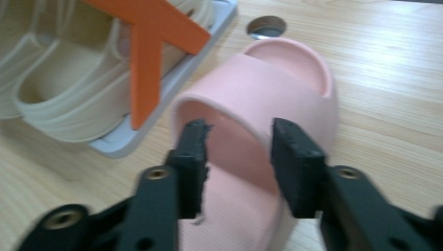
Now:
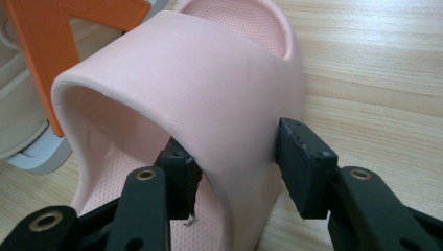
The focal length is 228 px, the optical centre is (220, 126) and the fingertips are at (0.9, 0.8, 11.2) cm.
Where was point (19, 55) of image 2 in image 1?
[120, 64]
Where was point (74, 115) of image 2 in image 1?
[179, 120]
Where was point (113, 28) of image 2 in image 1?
[181, 50]
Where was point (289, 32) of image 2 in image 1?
[329, 77]
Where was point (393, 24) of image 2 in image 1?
[403, 78]
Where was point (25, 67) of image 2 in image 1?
[122, 73]
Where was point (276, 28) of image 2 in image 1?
[318, 72]
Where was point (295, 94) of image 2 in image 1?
[330, 122]
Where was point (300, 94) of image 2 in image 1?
[333, 122]
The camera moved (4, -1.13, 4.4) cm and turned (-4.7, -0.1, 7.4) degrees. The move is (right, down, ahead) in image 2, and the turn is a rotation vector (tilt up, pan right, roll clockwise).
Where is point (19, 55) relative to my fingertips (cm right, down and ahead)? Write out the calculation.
In image 1: (120, 64)
Lens distortion: small
Without the rotation = (120, 64) rotated by (4.7, 0.1, -7.4) degrees = (110, 57)
Shift in x = 110 − 19 = 91 px
Pixels from centre = 110 − 220 = -110 px
Depth = (focal length × move right − pixels from centre × move ahead) / shift = (228 × 4 − (-110) × 4.4) / 91 = (912 − (-484)) / 91 = 1396 / 91 = 15.3 cm
Right of the camera ≈ -13.7 cm
Down from the camera ≈ -4.8 cm
From the fingertips = (right, down, depth) − fingertips = (-13.7, -4.8, 15.3) − (0.9, 0.8, 11.2) = (-14.6, -5.6, 4.1) cm
Would closing now pinch that exact spot? no
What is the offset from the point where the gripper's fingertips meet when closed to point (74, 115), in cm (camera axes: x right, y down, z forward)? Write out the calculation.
In image 1: (179, 120)
Lens distortion: small
Without the rotation = (179, 120) rotated by (4.7, 0.1, -7.4) degrees = (178, 107)
Shift in x = 178 − 74 = 104 px
Pixels from centre = 178 − 220 = -42 px
Depth = (focal length × move right − pixels from centre × move ahead) / shift = (228 × 4 − (-42) × 4.4) / 104 = (912 − (-184.8)) / 104 = 1096.8 / 104 = 10.5 cm
Right of the camera = (x − centre x) × depth / focal length = (74 − 220) × 10.5 / 228 = -6.7 cm
Down from the camera = (y − centre y) × depth / focal length = (115 − 126) × 10.5 / 228 = -0.5 cm
From the fingertips = (right, down, depth) − fingertips = (-6.7, -0.5, 10.5) − (0.9, 0.8, 11.2) = (-7.6, -1.3, -0.7) cm
Would closing now pinch that exact spot? no
